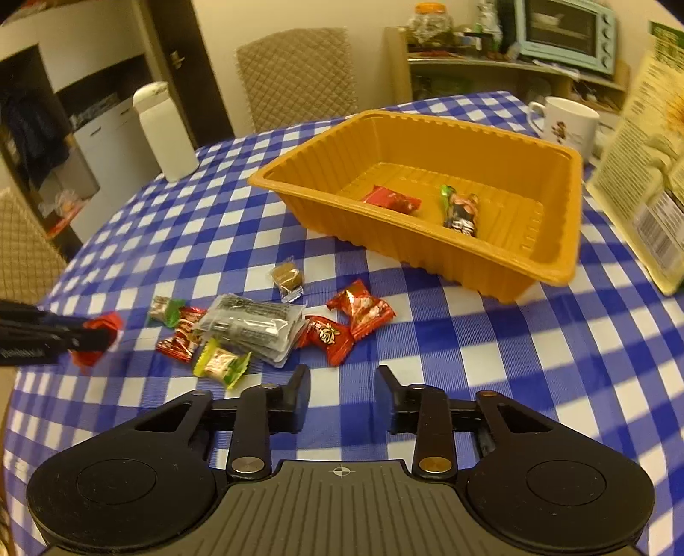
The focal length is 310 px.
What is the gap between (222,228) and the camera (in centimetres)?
35.1

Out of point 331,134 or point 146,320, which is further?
point 331,134

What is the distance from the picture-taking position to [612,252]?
9.06 inches

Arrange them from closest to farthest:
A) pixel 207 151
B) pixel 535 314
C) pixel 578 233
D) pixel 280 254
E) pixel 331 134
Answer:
pixel 578 233
pixel 535 314
pixel 280 254
pixel 331 134
pixel 207 151

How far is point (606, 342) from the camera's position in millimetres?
178

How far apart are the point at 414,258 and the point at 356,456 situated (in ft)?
0.504

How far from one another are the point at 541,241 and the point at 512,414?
225mm

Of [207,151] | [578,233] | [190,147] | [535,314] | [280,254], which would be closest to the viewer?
[578,233]

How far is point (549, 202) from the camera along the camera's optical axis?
272 mm

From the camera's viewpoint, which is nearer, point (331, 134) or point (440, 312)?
point (440, 312)

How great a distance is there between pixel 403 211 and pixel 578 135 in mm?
291

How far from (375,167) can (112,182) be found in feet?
7.783

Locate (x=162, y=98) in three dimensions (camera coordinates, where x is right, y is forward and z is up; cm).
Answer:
(-29.5, 39.2, 32.5)

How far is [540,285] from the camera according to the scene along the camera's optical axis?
222 millimetres

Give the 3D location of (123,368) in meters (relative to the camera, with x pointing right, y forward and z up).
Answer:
(-0.200, 0.239, -0.067)

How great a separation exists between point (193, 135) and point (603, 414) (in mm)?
3549

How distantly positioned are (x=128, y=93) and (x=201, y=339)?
3040mm

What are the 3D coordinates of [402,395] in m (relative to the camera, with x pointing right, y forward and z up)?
(0.019, 0.093, -0.030)

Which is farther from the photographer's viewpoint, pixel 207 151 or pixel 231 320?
pixel 207 151

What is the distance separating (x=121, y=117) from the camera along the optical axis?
1.803m

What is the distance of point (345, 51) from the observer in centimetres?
91.3

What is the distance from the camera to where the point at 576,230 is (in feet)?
0.552

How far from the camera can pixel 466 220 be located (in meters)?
0.251
